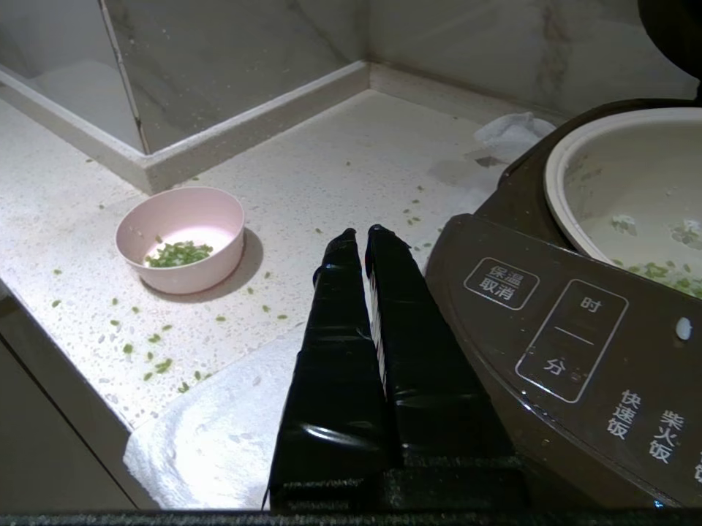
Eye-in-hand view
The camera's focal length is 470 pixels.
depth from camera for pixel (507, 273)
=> The camera is 17.1cm from pixel (507, 273).
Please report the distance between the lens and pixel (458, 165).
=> The depth is 58.7cm.
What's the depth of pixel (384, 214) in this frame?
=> Estimated at 51.4cm.
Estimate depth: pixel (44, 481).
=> Its depth is about 63.3cm.
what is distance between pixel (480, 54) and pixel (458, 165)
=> Around 17.4cm.
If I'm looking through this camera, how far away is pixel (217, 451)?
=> 30.8cm from the camera.
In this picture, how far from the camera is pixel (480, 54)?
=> Depth: 63.9cm.
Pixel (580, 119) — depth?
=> It's roughly 34.0cm from the lens.
